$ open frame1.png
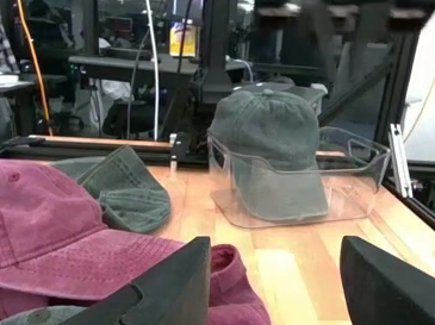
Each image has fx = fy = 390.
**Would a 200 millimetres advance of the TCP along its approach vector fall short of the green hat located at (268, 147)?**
yes

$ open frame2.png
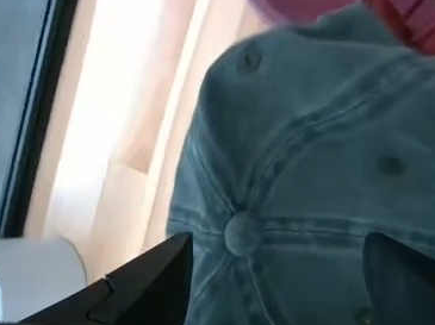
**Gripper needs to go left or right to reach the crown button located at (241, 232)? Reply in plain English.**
Left!

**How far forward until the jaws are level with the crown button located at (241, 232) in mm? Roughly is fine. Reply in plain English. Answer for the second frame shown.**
That'd be 29 millimetres.

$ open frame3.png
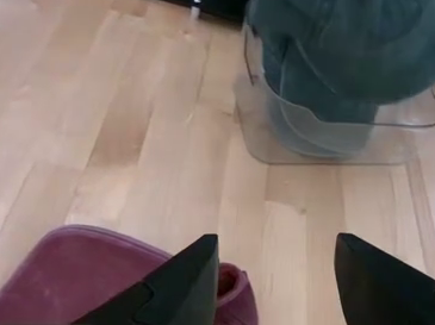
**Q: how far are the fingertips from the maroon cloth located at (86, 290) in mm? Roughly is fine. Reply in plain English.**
That's about 250 millimetres.

